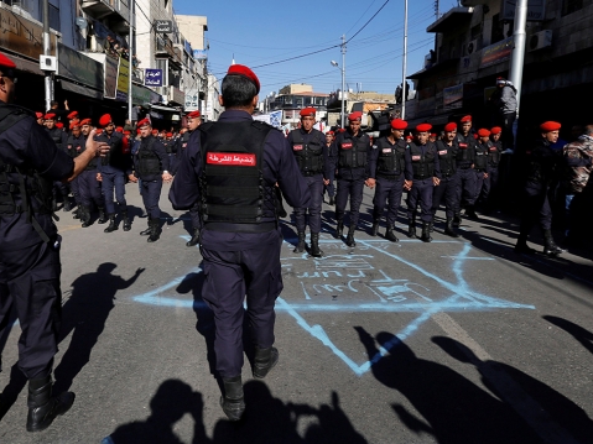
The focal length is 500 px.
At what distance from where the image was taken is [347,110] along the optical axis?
55.1m

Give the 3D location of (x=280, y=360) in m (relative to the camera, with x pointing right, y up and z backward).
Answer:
(-0.11, -1.00, -3.60)

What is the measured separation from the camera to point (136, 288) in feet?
17.5

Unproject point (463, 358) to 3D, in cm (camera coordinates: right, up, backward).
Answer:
(124, -101, -363)

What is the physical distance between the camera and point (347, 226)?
9.64 metres

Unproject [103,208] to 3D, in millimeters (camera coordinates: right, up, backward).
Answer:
(-3733, 263, -9848)

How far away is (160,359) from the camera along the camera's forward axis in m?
3.60

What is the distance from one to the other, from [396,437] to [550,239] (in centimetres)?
559

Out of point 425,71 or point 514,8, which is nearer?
point 514,8

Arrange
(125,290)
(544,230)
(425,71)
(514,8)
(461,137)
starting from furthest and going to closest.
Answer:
(425,71)
(514,8)
(461,137)
(544,230)
(125,290)

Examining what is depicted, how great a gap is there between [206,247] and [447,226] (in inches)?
267

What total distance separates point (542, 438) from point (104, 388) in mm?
2590

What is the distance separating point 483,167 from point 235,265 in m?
9.00

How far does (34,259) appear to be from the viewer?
2762 millimetres

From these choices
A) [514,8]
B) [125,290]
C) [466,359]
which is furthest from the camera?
[514,8]

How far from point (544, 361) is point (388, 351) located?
3.71 ft

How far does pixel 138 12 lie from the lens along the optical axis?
33.2 m

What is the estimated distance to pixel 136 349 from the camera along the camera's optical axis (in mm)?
3778

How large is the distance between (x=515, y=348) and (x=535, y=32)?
15040mm

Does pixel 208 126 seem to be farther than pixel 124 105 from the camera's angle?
No

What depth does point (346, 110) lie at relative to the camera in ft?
173

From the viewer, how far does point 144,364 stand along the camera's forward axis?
139 inches

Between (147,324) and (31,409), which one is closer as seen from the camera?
(31,409)
